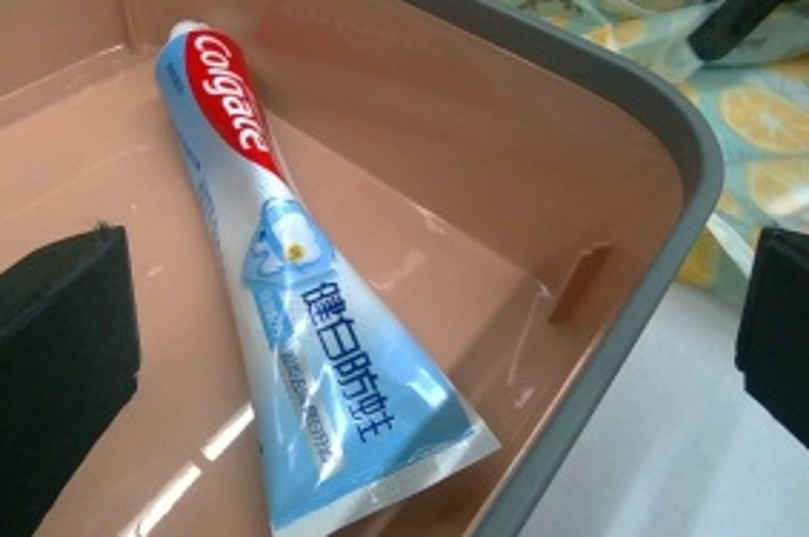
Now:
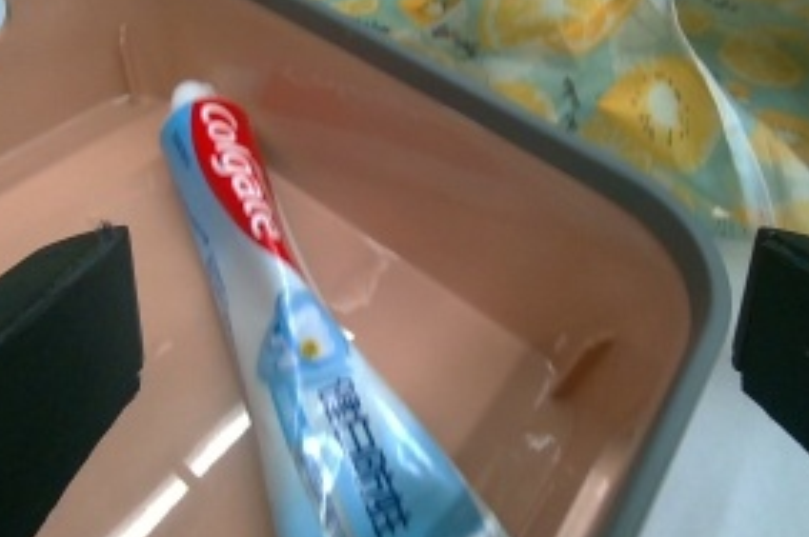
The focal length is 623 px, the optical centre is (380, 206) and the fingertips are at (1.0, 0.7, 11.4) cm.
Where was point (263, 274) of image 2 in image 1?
[250, 186]
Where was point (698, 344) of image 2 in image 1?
[687, 212]
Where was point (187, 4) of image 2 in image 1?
out of view
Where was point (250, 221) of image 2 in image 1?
[238, 136]
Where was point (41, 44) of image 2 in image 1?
out of view
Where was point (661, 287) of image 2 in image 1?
[655, 181]
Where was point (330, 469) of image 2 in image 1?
[313, 371]
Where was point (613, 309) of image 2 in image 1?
[608, 216]
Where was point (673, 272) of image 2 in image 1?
[666, 163]
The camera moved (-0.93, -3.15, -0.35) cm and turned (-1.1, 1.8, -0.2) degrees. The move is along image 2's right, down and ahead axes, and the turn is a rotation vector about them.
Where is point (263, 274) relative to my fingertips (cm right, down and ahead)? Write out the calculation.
In image 1: (250, 186)
Lens distortion: small
Corrected for the turn = (250, 186) rotated by (1.1, -1.8, 0.2) degrees = (229, 173)
Parallax in y = 173 − 274 = -101 px
Pixels from centre = 173 − 206 = -33 px
Depth = (focal length × move down − pixels from centre × move ahead) ÷ parallax = (623 × (-3.15) − (-33) × (-0.35)) ÷ (-101) = (-1962.45 − 11.55) ÷ (-101) = -1974 ÷ (-101) = 19.5 cm
Right of the camera = (x − centre x) × depth ÷ focal length = (263 − 380) × 19.5 ÷ 623 = -3.7 cm
Down from the camera = (y − centre y) × depth ÷ focal length = (274 − 206) × 19.5 ÷ 623 = 2.1 cm
From the fingertips = (right, down, depth) − fingertips = (-3.7, 2.1, 19.5) − (1.0, 0.7, 11.4) = (-4.7, 1.4, 8.1) cm
Is that point where the fingertips would close? no
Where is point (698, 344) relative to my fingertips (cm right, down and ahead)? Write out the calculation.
In image 1: (687, 212)
Lens distortion: small
Corrected for the turn = (687, 212) rotated by (1.1, -1.8, 0.2) degrees = (663, 201)
Parallax in y = 201 − 344 = -143 px
Pixels from centre = 201 − 206 = -5 px
Depth = (focal length × move down − pixels from centre × move ahead) ÷ parallax = (623 × (-3.15) − (-5) × (-0.35)) ÷ (-143) = (-1962.45 − 1.75) ÷ (-143) = -1964.2 ÷ (-143) = 13.7 cm
Right of the camera = (x − centre x) × depth ÷ focal length = (698 − 380) × 13.7 ÷ 623 = 7.0 cm
Down from the camera = (y − centre y) × depth ÷ focal length = (344 − 206) × 13.7 ÷ 623 = 3.0 cm
From the fingertips = (right, down, depth) − fingertips = (7.0, 3.0, 13.7) − (1.0, 0.7, 11.4) = (6.0, 2.3, 2.3) cm
Is that point where the fingertips would close? no
